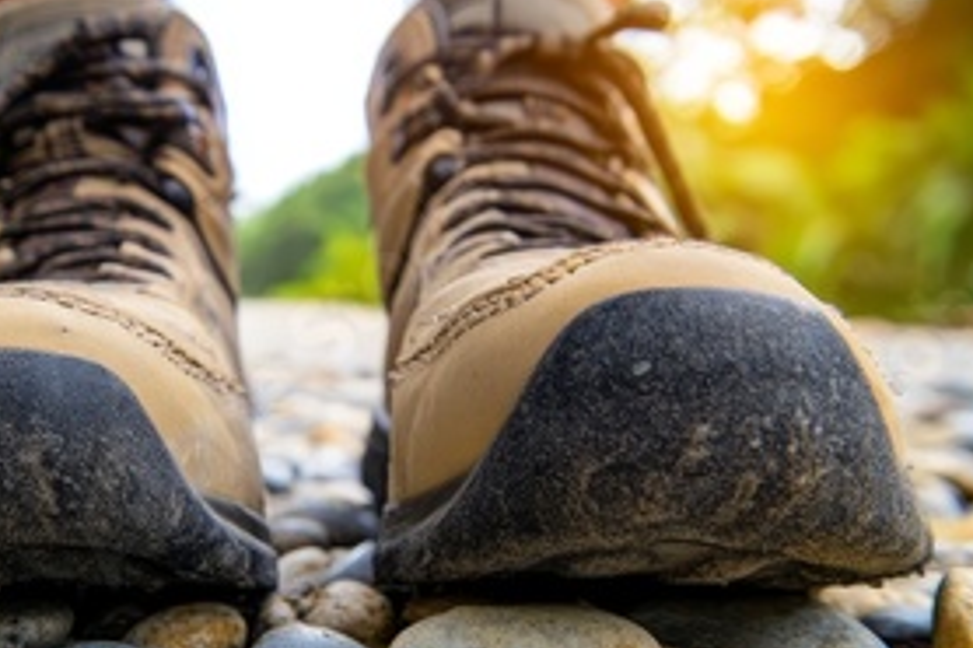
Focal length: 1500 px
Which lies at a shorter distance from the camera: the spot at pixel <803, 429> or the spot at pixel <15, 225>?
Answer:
The spot at pixel <803, 429>.
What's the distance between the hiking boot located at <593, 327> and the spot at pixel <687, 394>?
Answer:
0.025 meters.
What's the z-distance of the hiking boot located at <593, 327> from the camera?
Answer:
0.315 meters.
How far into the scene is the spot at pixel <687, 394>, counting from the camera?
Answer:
0.301 meters.
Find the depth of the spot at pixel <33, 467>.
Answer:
0.313 meters.
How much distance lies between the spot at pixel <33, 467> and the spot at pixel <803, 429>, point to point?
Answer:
0.158 meters.
